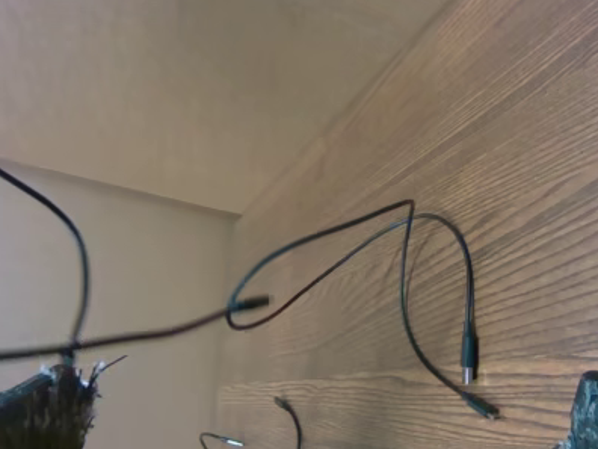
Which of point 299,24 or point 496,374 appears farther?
point 299,24

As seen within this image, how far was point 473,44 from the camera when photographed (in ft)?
1.523

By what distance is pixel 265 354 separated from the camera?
85.2 centimetres

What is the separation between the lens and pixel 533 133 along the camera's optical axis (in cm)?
37.3

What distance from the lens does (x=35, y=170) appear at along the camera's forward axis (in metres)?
1.093

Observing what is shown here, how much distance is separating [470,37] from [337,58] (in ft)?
0.644

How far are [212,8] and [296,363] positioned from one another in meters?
0.487

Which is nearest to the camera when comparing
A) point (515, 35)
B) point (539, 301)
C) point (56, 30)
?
point (539, 301)

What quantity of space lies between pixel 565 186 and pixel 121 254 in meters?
0.969

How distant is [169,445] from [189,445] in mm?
40

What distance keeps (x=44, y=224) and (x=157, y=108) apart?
46.5 cm

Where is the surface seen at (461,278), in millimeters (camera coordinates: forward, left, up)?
(424, -144, -48)

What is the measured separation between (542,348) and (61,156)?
0.925 m

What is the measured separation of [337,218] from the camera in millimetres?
677

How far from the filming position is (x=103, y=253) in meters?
1.097

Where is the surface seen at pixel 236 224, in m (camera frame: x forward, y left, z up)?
(1.194, 0.147, 0.001)

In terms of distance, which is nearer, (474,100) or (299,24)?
(474,100)

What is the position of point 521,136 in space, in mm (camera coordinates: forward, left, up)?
(384, -181, 71)

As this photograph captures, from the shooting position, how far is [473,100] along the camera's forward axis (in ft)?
1.475

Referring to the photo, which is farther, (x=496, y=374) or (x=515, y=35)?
(x=515, y=35)

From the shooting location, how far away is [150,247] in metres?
1.138

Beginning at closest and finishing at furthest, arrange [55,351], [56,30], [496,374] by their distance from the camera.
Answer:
[496,374] < [56,30] < [55,351]

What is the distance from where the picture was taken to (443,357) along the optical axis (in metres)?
0.428
